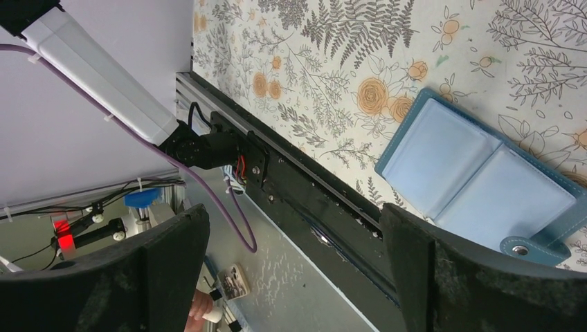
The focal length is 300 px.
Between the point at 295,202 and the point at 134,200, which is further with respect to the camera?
the point at 134,200

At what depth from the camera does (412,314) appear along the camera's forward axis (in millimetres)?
107

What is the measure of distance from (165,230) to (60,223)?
818mm

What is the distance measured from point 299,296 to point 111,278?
48.6 cm

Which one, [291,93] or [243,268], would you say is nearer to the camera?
[291,93]

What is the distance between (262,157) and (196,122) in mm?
264

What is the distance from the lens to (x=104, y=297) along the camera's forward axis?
0.222 ft

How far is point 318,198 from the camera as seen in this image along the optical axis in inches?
16.82

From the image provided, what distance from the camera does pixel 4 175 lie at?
0.616 metres

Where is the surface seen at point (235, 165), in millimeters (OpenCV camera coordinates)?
(-115, -7, 570)

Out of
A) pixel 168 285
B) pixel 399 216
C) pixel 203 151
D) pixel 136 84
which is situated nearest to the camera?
pixel 168 285

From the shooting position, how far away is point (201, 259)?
13.6cm

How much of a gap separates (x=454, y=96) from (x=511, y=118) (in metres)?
0.048

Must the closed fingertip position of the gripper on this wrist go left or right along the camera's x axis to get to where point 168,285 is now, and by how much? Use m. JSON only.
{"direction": "left", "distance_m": 0.042}

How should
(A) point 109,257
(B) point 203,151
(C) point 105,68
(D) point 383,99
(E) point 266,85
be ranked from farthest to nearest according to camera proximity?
(B) point 203,151
(E) point 266,85
(C) point 105,68
(D) point 383,99
(A) point 109,257

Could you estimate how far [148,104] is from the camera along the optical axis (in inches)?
16.61

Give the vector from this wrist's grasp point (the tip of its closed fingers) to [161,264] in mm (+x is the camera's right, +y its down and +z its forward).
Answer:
(-43, 12, -53)

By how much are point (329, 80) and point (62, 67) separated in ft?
1.047

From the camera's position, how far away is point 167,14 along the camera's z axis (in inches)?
25.70

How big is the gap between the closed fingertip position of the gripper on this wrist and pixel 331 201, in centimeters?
26.3

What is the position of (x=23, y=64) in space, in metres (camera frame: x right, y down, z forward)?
(-0.504, -0.194, 0.547)

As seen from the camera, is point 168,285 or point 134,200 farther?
point 134,200

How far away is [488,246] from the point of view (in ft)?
0.804

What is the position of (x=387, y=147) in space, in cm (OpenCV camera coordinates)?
(9.6, -2.3, 31.7)

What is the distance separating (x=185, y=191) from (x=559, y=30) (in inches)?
33.12

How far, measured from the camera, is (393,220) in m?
0.127

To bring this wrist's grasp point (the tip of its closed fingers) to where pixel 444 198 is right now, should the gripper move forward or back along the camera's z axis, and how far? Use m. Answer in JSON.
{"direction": "forward", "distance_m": 0.126}
